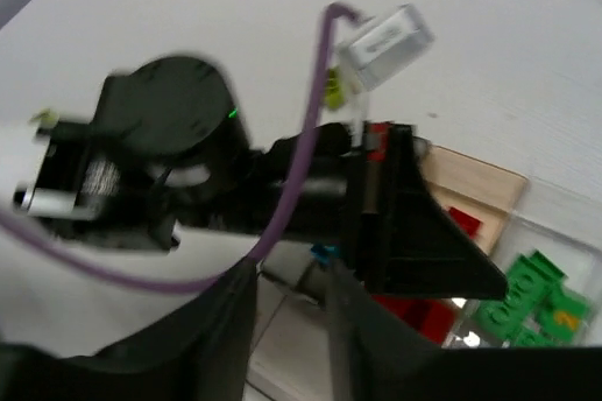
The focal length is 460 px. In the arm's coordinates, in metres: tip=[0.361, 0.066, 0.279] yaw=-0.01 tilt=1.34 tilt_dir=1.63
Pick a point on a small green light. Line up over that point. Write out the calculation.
Small green light: at (231, 111)
Where the gripper would land: (386, 370)
Error right in the picture ≈ -0.035 m
Error up in the picture ≈ 0.081 m
Picture right, in the arm's axes = (cos(yaw), sin(yaw)) = (cos(-0.01), sin(-0.01)) = (1.000, -0.010)
Picture up, in the arm's axes = (-sin(yaw), cos(yaw)) = (0.010, 1.000)
Move = error right · picture right + error up · picture up = -0.035 · (1.000, -0.010) + 0.081 · (0.010, 1.000) = (-0.034, 0.081) m
Goal = tip + move = (0.361, 0.066) + (-0.034, 0.081) = (0.327, 0.147) m
Length of the move = √((-0.034)² + 0.081²) = 0.088 m
Already lined up (within 0.02 m)? 0.088 ≥ 0.02, so no
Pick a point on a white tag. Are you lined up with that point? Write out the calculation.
White tag: at (381, 36)
Where the gripper would land: (386, 370)
Error right in the picture ≈ 0.033 m
Error up in the picture ≈ 0.125 m
Picture right, in the arm's axes = (cos(yaw), sin(yaw)) = (cos(-0.01), sin(-0.01)) = (1.000, -0.010)
Picture up, in the arm's axes = (-sin(yaw), cos(yaw)) = (0.010, 1.000)
Move = error right · picture right + error up · picture up = 0.033 · (1.000, -0.010) + 0.125 · (0.010, 1.000) = (0.034, 0.125) m
Goal = tip + move = (0.361, 0.066) + (0.034, 0.125) = (0.395, 0.191) m
Length of the move = √(0.034² + 0.125²) = 0.130 m
Lined up (within 0.02 m)? 0.130 ≥ 0.02, so no
